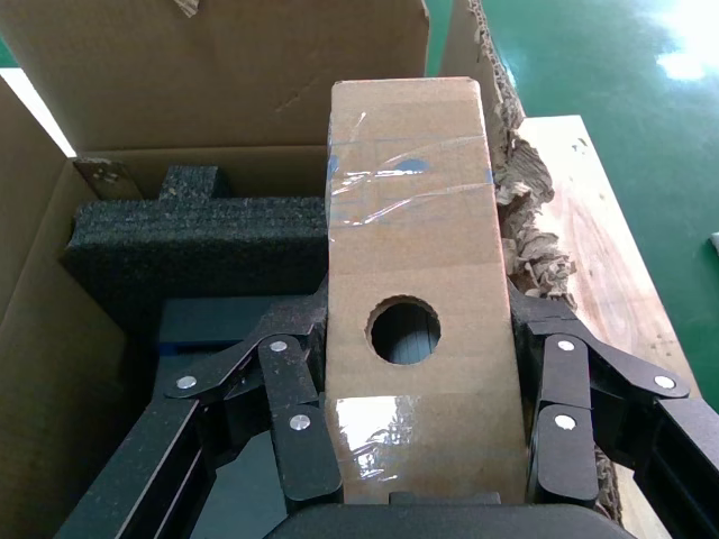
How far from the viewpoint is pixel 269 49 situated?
0.33m

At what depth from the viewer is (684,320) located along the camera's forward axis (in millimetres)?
1117

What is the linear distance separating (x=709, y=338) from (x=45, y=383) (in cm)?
128.0

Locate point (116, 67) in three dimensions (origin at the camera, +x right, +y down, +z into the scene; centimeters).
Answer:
(-16.1, -13.4, 33.4)

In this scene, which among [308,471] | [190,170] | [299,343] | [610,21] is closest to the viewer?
[308,471]

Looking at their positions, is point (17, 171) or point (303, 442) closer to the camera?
point (303, 442)

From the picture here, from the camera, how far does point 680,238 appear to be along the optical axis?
1231 mm

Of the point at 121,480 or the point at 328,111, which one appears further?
the point at 328,111

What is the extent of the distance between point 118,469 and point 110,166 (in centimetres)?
37.6

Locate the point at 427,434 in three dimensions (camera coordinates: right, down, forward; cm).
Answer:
(1.7, 4.0, 11.8)

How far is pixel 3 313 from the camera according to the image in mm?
315

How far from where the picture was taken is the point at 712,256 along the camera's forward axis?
1.20 metres

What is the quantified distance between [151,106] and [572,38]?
1.64 meters

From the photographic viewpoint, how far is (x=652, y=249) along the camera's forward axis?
1.21 metres

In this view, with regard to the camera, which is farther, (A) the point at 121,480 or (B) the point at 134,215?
(B) the point at 134,215

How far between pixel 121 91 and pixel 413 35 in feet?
0.67

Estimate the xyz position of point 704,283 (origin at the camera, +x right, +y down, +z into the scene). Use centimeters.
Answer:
(86.3, 3.5, 116.7)

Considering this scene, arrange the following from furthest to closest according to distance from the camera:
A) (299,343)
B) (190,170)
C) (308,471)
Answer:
(190,170), (299,343), (308,471)

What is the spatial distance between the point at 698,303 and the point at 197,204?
4.020ft

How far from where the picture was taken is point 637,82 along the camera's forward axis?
1.51 meters

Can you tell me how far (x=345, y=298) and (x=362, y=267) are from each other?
0.01 meters

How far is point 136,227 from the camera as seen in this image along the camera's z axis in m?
0.36

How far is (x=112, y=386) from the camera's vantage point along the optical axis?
433mm
